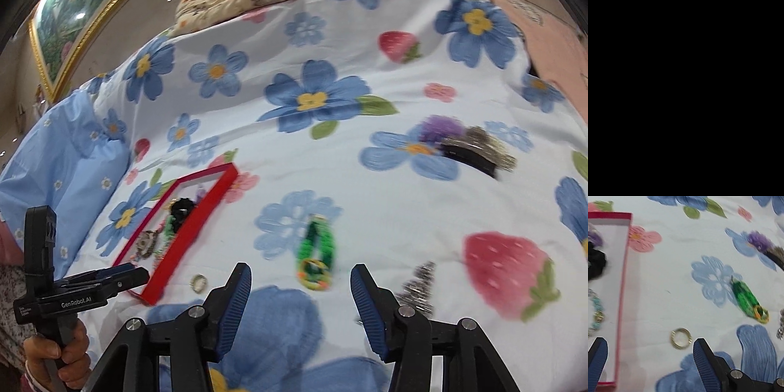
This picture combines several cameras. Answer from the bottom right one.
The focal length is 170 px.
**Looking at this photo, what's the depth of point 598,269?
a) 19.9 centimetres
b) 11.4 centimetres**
a

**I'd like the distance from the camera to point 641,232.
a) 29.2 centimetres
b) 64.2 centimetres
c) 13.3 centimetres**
a

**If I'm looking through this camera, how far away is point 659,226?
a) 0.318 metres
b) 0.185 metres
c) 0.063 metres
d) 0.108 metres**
a

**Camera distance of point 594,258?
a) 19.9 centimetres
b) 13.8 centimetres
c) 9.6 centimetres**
a

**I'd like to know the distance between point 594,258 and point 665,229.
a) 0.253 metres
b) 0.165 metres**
b

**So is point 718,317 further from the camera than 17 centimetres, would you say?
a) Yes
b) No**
a

